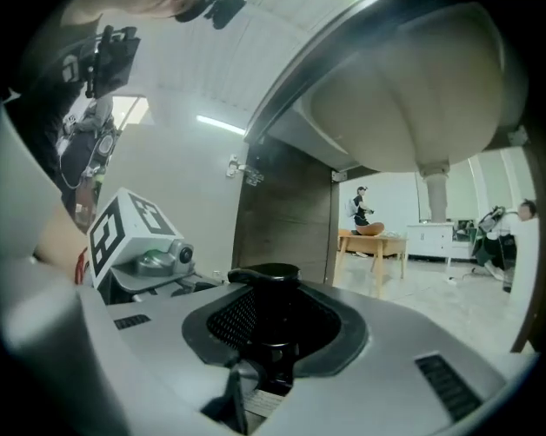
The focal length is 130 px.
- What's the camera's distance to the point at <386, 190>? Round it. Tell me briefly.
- Depth: 289 centimeters.
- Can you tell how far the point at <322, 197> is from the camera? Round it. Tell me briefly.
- Depth: 50 centimeters.
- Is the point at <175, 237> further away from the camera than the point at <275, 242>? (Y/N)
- N
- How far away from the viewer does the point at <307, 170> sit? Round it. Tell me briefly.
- About 47 centimeters.
